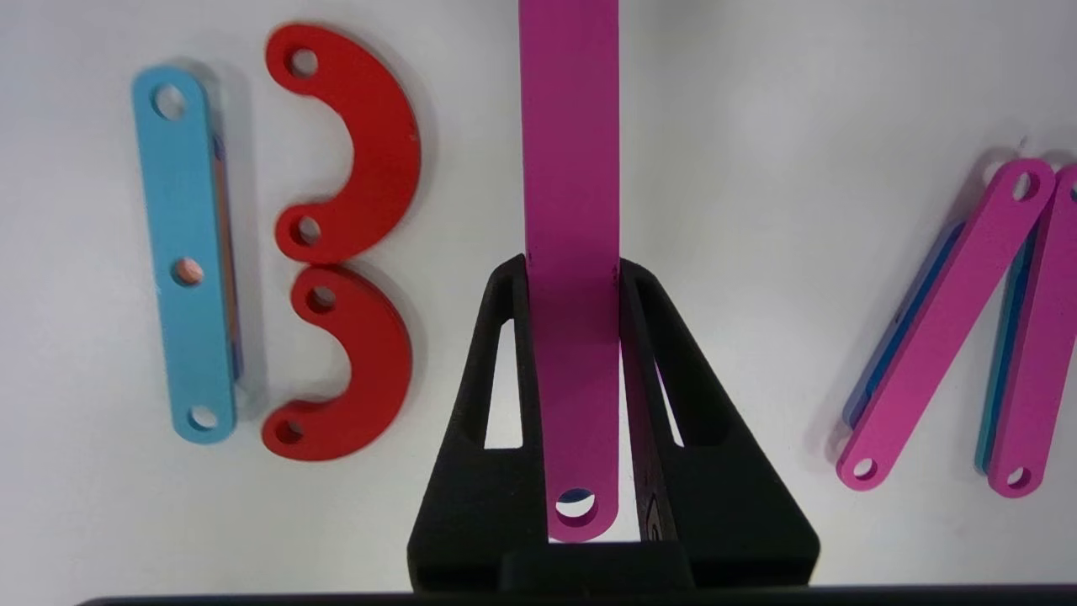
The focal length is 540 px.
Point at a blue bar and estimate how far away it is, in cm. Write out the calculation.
Location: (185, 252)
Opposite edges: (170, 66), (216, 441)
Size in the image = √((216 − 170)² + (441 − 66)²) = 378 px
True size ≈ 11.9 cm
Distance = focal length × true size / size in the image = 540 × 11.9 / 378 = 17.0 cm
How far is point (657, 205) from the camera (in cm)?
18.5
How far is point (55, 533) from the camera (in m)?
0.199
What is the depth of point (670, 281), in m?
0.192
